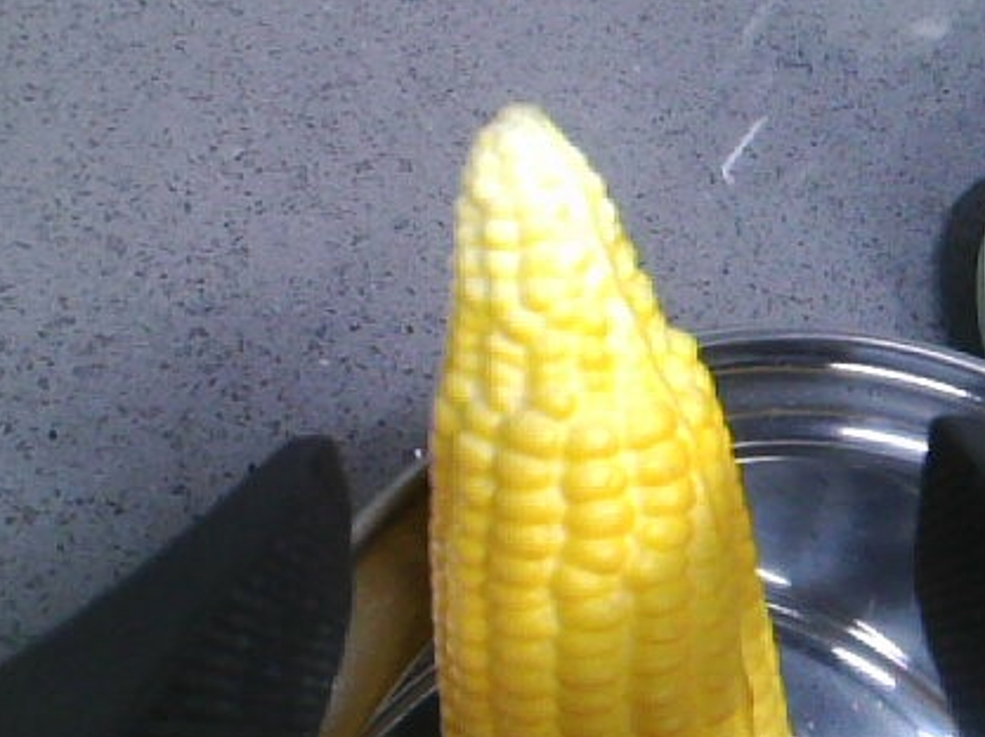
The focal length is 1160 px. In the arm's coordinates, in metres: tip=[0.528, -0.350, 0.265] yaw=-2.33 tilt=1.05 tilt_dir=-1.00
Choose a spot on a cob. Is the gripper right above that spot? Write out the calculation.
Cob: at (591, 520)
Going straight down, the gripper lands at: (559, 563)
Offset right in the image: about 0.002 m
Offset up in the image: about 0.003 m
Image right, in the arm's axes = (cos(yaw), sin(yaw)) = (cos(-2.33), sin(-2.33)) = (-0.688, -0.725)
Image up, in the arm's axes = (-sin(yaw), cos(yaw)) = (0.725, -0.688)
Move = offset right * image right + offset up * image up = 0.002 * (-0.688, -0.725) + 0.003 * (0.725, -0.688) = (0.001, -0.004) m
Target = tip + move = (0.528, -0.350) + (0.001, -0.004) = (0.529, -0.354) m
Distance to move = sqrt(0.001^2 + (-0.004)^2) = 0.004 m
Lined up (within 0.02 m)? 0.004 < 0.02, so yes
